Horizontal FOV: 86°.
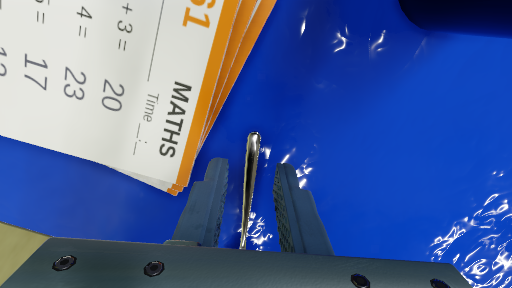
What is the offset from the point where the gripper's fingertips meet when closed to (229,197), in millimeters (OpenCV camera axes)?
(-17, 22, 45)

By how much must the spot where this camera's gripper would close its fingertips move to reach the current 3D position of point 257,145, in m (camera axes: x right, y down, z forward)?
(0.004, -0.018, 0.027)

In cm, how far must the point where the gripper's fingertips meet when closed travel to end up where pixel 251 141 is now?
3.2

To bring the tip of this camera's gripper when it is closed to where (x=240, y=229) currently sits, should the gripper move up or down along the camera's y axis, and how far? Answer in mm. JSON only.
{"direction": "down", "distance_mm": 50}

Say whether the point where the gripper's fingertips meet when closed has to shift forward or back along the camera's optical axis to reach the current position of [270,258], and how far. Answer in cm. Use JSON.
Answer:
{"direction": "back", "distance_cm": 9.1}

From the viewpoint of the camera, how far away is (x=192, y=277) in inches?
2.52

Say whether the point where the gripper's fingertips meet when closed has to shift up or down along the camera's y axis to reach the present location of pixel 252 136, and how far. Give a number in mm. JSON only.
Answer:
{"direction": "up", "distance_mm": 24}

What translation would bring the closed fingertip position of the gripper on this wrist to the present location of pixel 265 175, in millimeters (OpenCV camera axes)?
(10, 5, 38)

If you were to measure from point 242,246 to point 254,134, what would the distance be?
8.7cm

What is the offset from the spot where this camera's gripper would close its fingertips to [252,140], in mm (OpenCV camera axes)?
(0, -21, 25)

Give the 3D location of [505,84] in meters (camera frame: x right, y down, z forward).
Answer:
(0.163, -0.039, 0.178)

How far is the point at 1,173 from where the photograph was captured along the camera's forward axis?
19.7 centimetres

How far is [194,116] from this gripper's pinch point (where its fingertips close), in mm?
49

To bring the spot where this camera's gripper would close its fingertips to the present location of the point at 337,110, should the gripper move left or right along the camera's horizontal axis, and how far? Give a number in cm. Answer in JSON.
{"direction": "right", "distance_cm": 5.8}

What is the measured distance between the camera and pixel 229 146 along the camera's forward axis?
0.630 ft

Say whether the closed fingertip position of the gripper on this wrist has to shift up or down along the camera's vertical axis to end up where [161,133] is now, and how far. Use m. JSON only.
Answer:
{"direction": "up", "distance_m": 0.025}

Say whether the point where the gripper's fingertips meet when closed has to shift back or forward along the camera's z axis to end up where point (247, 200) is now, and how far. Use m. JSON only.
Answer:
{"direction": "forward", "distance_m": 0.036}

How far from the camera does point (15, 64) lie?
0.153 m
